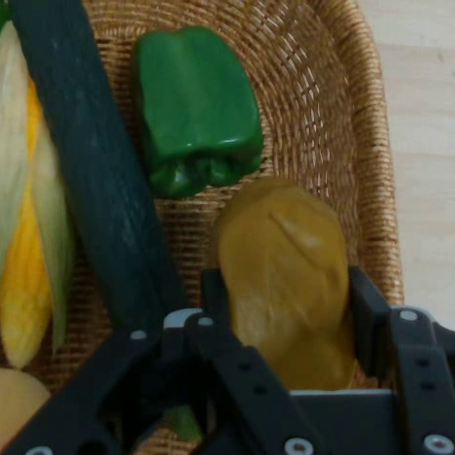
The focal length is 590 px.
Left or right: which direction should I push the long dark cucumber to close its gap with the photo's centre line?
=> Right.
If someone viewed this photo upside down, would the long dark cucumber look higher than the green pepper located at column 192, row 107 to them?
=> Yes.
Were both items moved onto the same ray from the camera without changing their distances, which would be the occluder, the green pepper located at column 192, row 107 or the brownish-yellow potato?
=> The brownish-yellow potato.
A speaker who always confuses left and right asks for 'the right one' of the brownish-yellow potato and the green pepper located at column 192, row 107 in this picture. Which do they actually want, the brownish-yellow potato or the green pepper located at column 192, row 107?
=> The green pepper.
If you cut out the green pepper located at column 192, row 107 and the brownish-yellow potato and pasted them in a row reversing their left-to-right order, which would be leftmost, the green pepper located at column 192, row 107 or the brownish-yellow potato?
=> The brownish-yellow potato.
If every pixel's y were replaced by height minus y, which side would the long dark cucumber land on, right or left?
=> Left.
